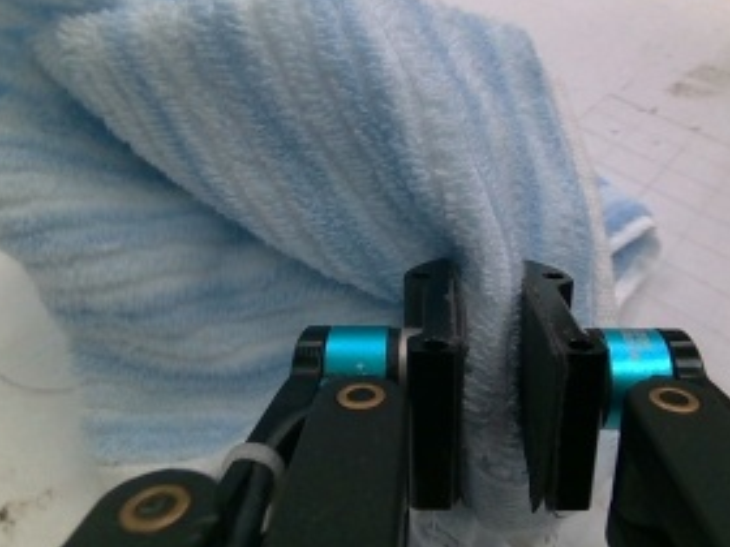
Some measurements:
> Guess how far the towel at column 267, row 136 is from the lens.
I'd say 10.4 centimeters.
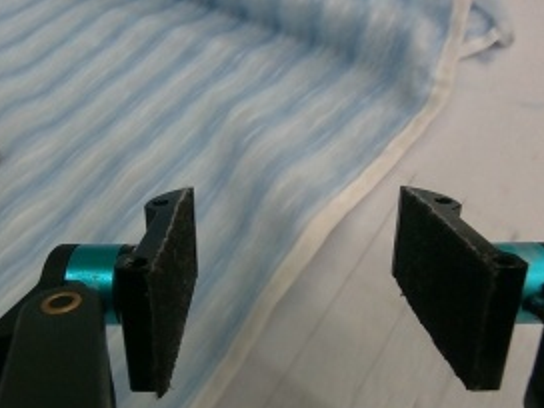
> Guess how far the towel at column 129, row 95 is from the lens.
I'd say 18.5 centimeters.
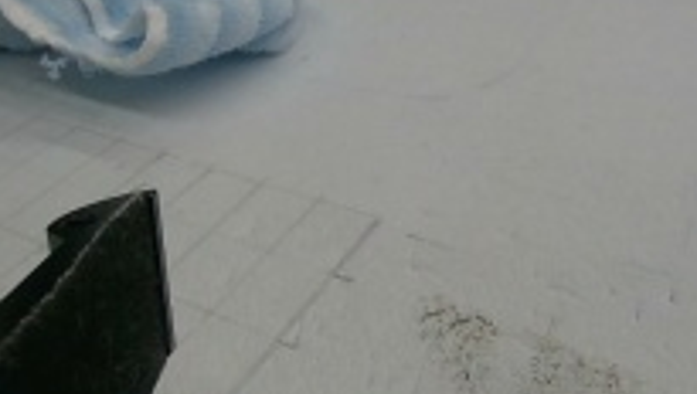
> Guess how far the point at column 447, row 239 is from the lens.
I'd say 19.0 centimeters.
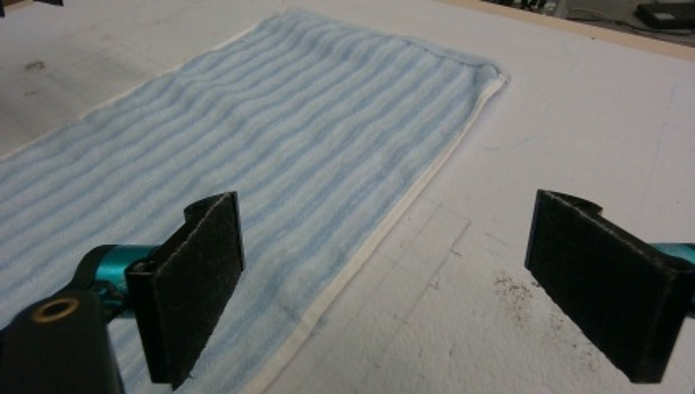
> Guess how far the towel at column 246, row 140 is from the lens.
I'd say 25.6 centimeters.
